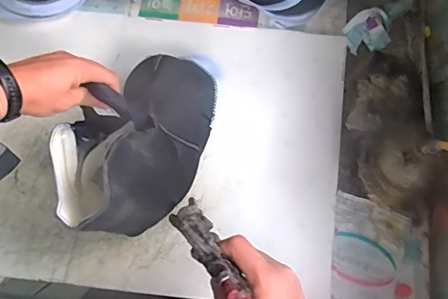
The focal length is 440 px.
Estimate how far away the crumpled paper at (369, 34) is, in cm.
76.0
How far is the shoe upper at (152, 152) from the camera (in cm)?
60.6
